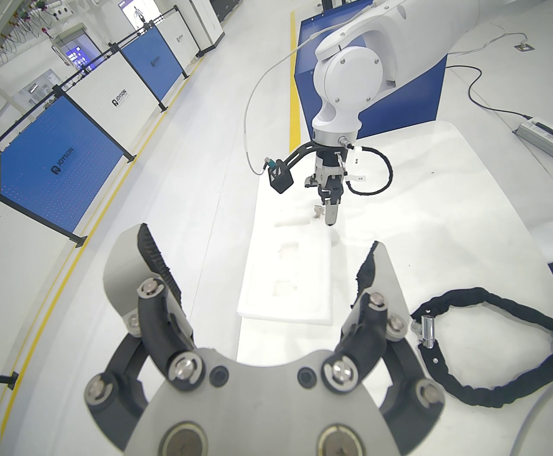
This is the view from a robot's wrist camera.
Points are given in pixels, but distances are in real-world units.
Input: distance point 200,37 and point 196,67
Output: Roughly 827 mm in a straight line.
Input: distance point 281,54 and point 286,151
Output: Roughly 2356 mm in a straight line.
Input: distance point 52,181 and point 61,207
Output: Roughly 312 mm in a straight line.
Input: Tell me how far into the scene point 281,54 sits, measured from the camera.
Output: Point 281,54 sits about 3015 mm away.
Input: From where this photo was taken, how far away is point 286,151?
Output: Looks like 1773 mm.
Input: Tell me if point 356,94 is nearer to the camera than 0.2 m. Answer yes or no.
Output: no
